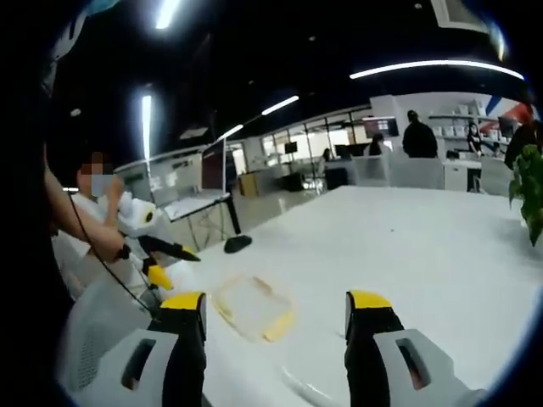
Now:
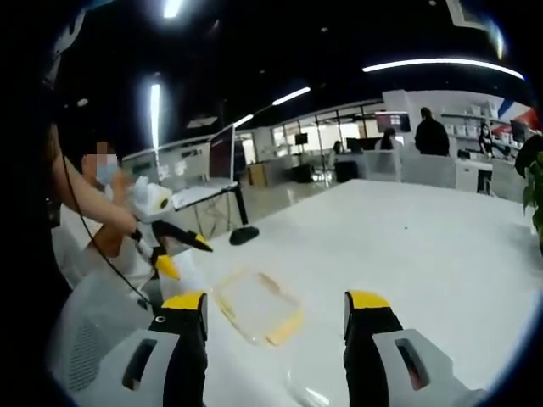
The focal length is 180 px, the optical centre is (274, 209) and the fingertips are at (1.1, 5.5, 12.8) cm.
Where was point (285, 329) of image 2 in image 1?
[279, 326]
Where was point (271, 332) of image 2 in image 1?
[266, 330]
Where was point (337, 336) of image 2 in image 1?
[337, 335]
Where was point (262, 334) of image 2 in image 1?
[258, 332]
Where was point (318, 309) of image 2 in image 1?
[311, 308]
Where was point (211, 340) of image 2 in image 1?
[210, 340]
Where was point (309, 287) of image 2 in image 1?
[301, 288]
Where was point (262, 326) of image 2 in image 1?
[258, 325]
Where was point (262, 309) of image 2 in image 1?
[257, 310]
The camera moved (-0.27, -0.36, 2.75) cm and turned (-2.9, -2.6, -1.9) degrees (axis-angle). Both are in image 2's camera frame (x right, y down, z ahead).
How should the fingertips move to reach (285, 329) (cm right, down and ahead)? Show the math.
In image 1: (279, 326)
Lens distortion: large, but it has little effect on this depth
Without the rotation = (279, 326) rotated by (2.9, 2.6, 1.9) degrees = (283, 314)
Disparity in y = 314 − 329 = -15 px
Pixels from centre = 314 − 209 = 105 px
Depth = (focal length × move down − pixels from centre × move ahead) / disparity = (180 × (-0.36) − 105 × 2.75) / (-15) = (-64.8 − 288.75) / (-15) = -353.55 / (-15) = 23.6 cm
Right of the camera ≈ 1.8 cm
Down from the camera ≈ 18.7 cm
From the fingertips = (right, down, depth) − fingertips = (1.8, 18.7, 23.6) − (1.1, 5.5, 12.8) = (0.7, 13.2, 10.8) cm
Would closing now pinch that exact spot? no
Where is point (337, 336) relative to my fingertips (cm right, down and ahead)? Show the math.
In image 1: (337, 335)
Lens distortion: too large to triangulate
Depth ≈ 19.8 cm
Right of the camera ≈ 8.9 cm
Down from the camera ≈ 18.1 cm
From the fingertips = (right, down, depth) − fingertips = (8.9, 18.1, 19.8) − (1.1, 5.5, 12.8) = (7.8, 12.6, 7.0) cm
Would closing now pinch that exact spot? no
